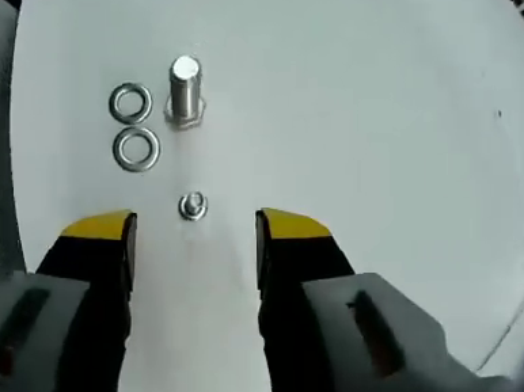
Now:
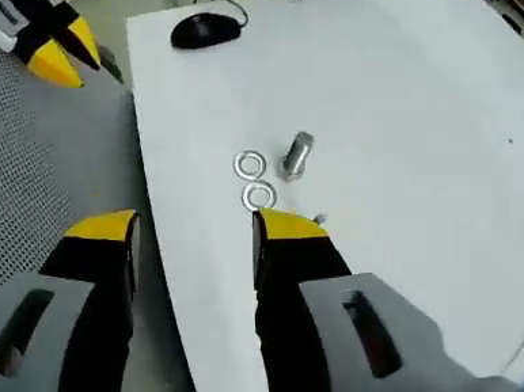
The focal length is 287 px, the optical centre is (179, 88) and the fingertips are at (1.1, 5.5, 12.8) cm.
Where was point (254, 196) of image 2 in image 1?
[130, 146]
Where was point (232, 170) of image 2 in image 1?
[108, 110]
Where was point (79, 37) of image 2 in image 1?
out of view
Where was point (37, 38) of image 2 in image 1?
out of view
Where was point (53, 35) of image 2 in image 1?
out of view
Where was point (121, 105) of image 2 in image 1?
[6, 31]
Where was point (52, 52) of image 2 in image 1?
out of view
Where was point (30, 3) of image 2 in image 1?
out of view
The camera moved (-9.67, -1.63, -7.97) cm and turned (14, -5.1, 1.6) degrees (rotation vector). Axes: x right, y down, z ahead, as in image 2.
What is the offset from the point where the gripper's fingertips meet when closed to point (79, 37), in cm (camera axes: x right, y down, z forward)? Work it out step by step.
Match in image 1: out of view, so can't triangulate
Estimated depth ≈ 24.0 cm
Right of the camera ≈ -8.9 cm
Down from the camera ≈ -4.5 cm
From the fingertips = (right, down, depth) - fingertips = (-8.9, -4.5, 24.0) - (1.1, 5.5, 12.8) = (-10.0, -10.0, 11.2) cm
Would the fingertips close on that exact spot? no
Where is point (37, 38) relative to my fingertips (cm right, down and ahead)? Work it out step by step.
Match in image 1: out of view, so can't triangulate
Estimated depth ≈ 20.7 cm
Right of the camera ≈ -11.4 cm
Down from the camera ≈ -4.0 cm
From the fingertips = (right, down, depth) - fingertips = (-11.4, -4.0, 20.7) - (1.1, 5.5, 12.8) = (-12.5, -9.5, 7.9) cm
Would the fingertips close on that exact spot? no
